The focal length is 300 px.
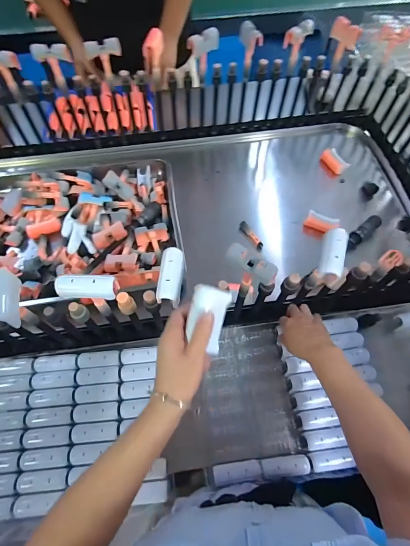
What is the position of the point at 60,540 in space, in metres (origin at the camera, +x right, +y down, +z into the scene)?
(-0.136, 0.253, 0.268)

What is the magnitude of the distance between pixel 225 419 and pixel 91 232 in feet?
1.649

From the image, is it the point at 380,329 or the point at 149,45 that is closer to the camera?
the point at 380,329

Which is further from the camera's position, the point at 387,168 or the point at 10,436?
the point at 387,168

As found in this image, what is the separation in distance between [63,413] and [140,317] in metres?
0.210

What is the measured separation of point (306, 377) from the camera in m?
0.548

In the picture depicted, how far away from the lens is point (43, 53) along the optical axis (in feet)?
2.236

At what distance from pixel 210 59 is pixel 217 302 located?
67.7 centimetres

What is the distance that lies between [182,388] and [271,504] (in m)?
0.228

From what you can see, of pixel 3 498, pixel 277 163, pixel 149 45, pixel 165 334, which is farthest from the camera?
pixel 277 163

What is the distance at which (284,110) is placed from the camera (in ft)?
3.000

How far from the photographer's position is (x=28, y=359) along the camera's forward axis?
22.18 inches

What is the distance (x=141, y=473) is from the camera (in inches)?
12.05

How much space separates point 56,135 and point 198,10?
1.103 meters

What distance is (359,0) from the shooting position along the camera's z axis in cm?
172.3

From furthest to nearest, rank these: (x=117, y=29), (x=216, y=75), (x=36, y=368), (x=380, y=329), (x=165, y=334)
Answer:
(x=117, y=29)
(x=216, y=75)
(x=380, y=329)
(x=36, y=368)
(x=165, y=334)

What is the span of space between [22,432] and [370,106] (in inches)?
44.60

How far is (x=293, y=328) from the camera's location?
1.673 feet

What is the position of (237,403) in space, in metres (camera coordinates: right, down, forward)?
(0.057, 0.239, 0.541)

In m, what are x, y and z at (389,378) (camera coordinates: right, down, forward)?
(0.360, 0.211, 0.599)

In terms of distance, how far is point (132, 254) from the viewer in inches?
26.26

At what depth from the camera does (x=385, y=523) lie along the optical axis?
0.312m

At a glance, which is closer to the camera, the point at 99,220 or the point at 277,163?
the point at 99,220
